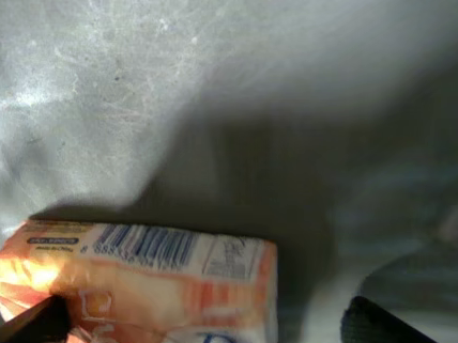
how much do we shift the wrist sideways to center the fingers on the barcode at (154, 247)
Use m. That's 0.011m left.
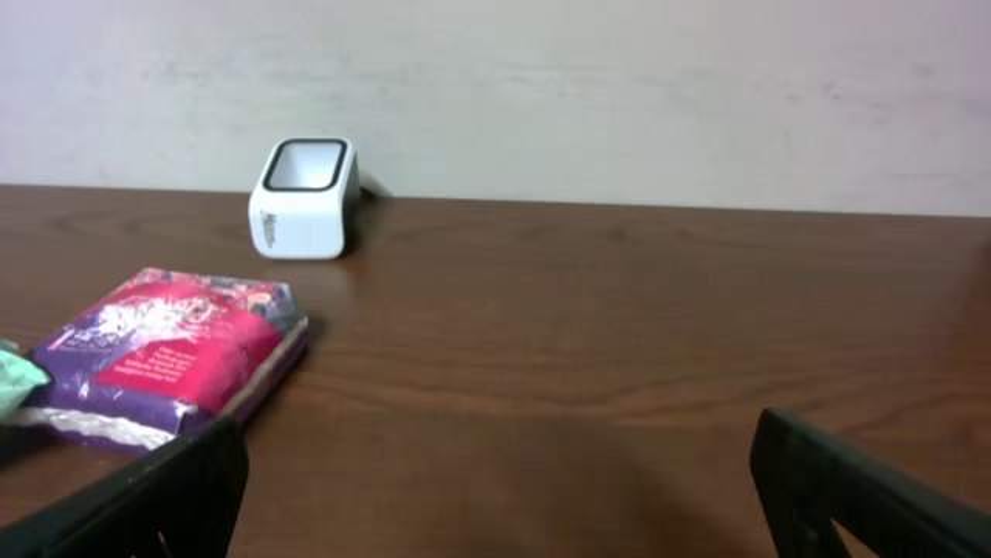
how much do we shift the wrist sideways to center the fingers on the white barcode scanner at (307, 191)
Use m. That's 0.171m left.
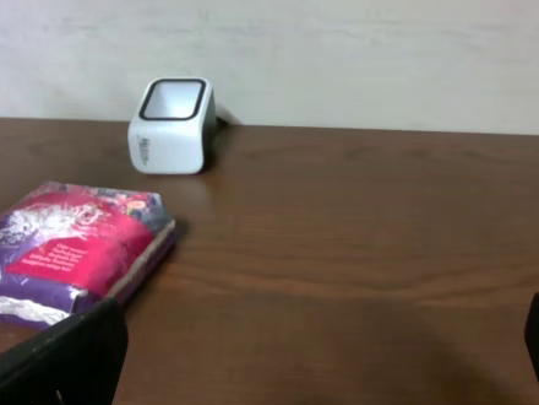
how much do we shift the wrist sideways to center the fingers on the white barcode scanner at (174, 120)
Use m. That's 0.171m left.
